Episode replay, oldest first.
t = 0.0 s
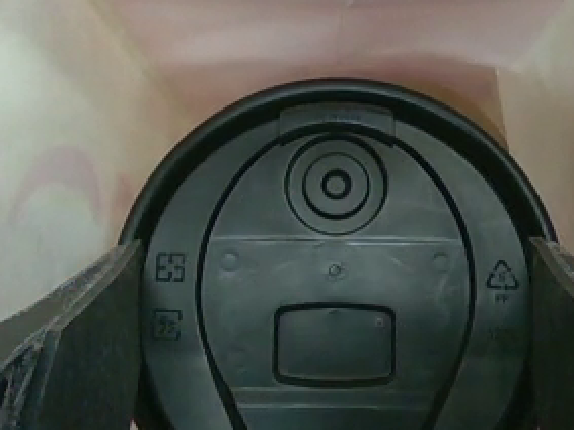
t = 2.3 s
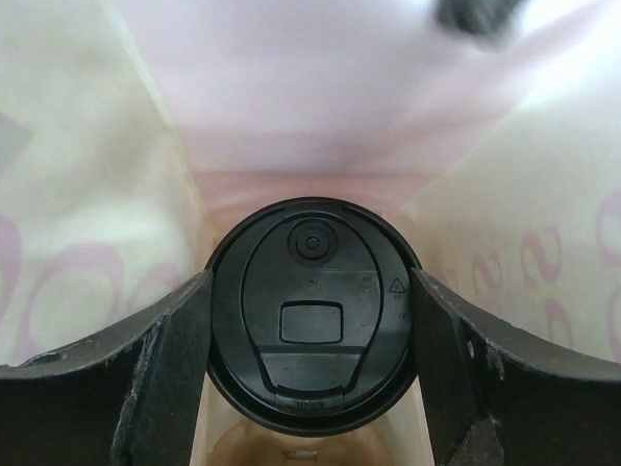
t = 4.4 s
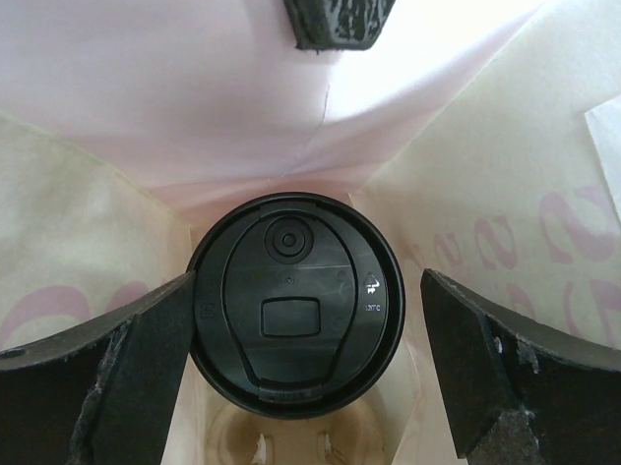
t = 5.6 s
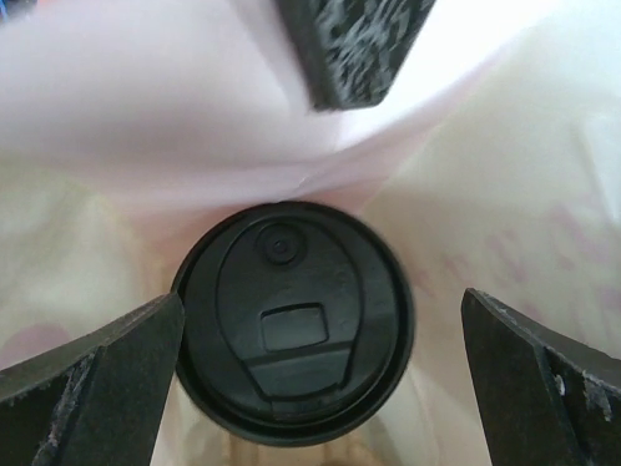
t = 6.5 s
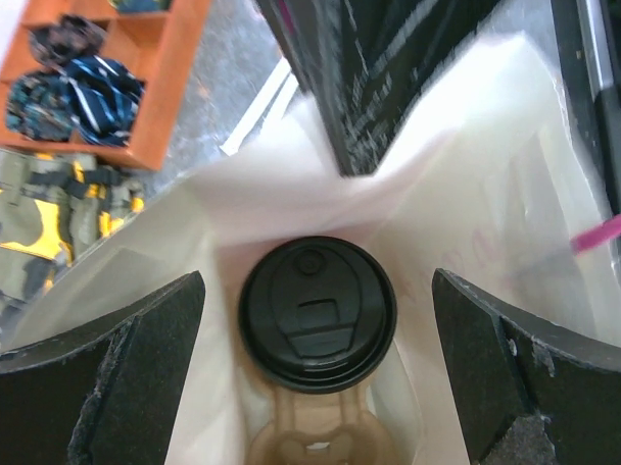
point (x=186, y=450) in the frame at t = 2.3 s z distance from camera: 11.3 cm
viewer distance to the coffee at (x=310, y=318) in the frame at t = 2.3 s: 14.1 cm
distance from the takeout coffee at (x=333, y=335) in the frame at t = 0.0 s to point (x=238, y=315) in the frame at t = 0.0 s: 1.7 cm
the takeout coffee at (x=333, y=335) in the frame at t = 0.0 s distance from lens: 14.2 cm
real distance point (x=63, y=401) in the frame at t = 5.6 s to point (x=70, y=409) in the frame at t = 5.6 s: 0.3 cm
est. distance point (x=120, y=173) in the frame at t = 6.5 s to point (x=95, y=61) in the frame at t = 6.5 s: 11.9 cm
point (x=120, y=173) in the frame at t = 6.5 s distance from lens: 44.2 cm
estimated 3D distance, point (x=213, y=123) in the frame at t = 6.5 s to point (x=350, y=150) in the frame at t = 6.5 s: 37.5 cm
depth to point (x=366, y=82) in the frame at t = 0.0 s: 14.6 cm
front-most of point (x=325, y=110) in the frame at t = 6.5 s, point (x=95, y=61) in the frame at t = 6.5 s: point (x=325, y=110) in the frame at t = 6.5 s
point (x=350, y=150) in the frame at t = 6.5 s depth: 11.4 cm
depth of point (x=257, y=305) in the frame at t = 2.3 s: 14.2 cm
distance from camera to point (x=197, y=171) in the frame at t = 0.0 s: 14.5 cm
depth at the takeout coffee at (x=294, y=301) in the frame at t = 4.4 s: 13.9 cm
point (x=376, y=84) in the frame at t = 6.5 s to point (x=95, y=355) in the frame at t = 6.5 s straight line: 8.8 cm
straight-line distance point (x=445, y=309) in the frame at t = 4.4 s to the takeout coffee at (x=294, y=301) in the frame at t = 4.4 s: 5.2 cm
